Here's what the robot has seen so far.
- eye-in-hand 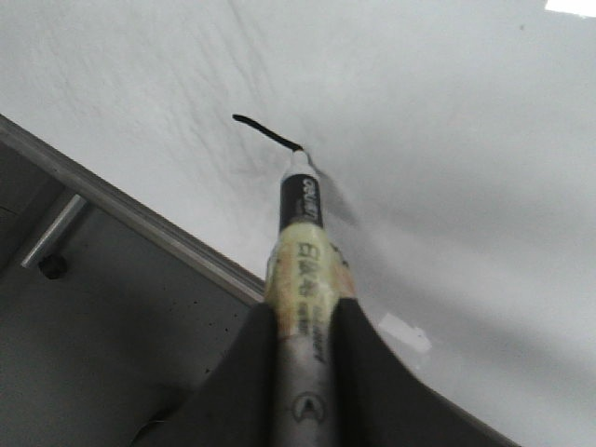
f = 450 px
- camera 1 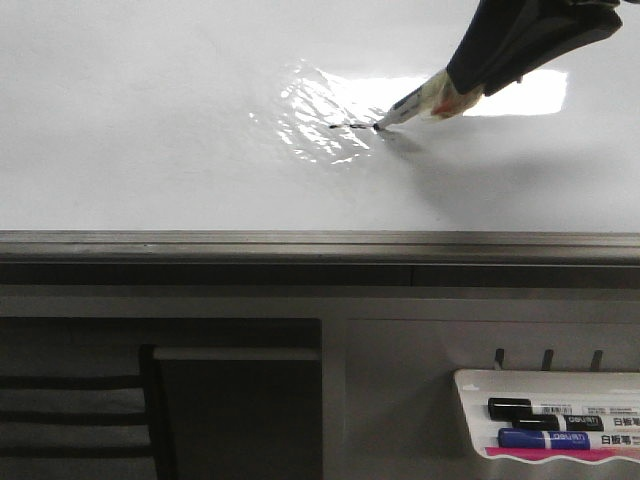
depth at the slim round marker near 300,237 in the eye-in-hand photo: 131 mm
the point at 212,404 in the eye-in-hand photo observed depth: 72 mm
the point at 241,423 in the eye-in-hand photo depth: 67 mm
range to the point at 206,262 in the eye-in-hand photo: 245 mm
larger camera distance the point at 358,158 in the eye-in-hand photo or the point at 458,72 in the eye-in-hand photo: the point at 358,158 in the eye-in-hand photo
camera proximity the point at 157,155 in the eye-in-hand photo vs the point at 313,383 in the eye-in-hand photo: the point at 313,383 in the eye-in-hand photo
